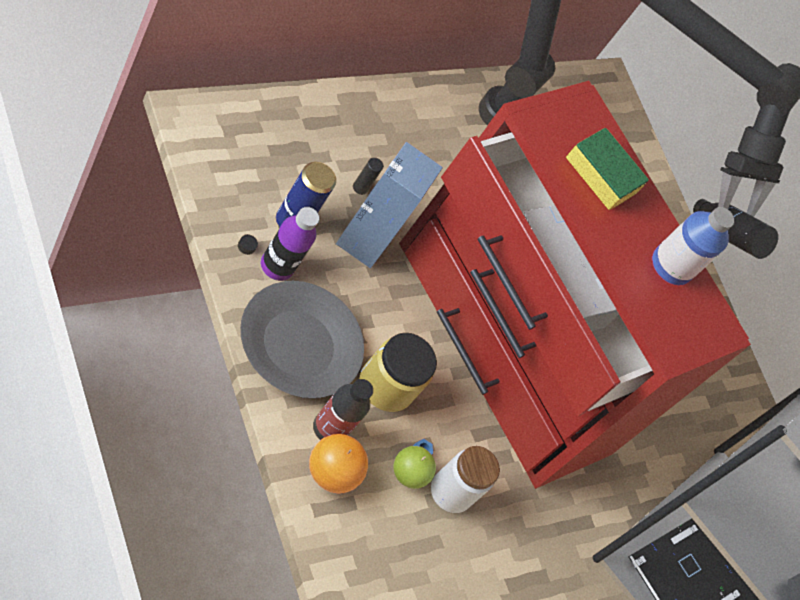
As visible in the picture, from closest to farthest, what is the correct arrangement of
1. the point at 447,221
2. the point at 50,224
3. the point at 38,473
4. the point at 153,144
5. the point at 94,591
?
the point at 94,591 < the point at 38,473 < the point at 447,221 < the point at 153,144 < the point at 50,224

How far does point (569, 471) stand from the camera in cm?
233.7

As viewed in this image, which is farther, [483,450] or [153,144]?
[153,144]

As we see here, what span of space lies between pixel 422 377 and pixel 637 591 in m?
0.452

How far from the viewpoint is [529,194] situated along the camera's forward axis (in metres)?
2.230

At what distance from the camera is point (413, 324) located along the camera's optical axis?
2380 millimetres

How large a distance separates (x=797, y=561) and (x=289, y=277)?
0.827m

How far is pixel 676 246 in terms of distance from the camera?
204.5 centimetres

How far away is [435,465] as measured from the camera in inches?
87.72

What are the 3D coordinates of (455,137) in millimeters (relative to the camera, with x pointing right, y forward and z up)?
(91, 2584, 267)

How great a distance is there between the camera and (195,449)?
308.1 cm

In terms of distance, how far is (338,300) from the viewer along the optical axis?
2323mm

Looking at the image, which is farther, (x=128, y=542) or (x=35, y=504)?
(x=128, y=542)

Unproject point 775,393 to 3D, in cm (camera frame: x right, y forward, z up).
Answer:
(88.5, 370.6, -22.0)

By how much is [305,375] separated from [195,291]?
1031 millimetres

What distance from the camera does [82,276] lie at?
3020mm

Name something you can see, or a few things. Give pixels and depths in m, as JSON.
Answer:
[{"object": "bottle", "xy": [290, 245], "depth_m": 2.244}]

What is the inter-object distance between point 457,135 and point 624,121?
33.9 centimetres
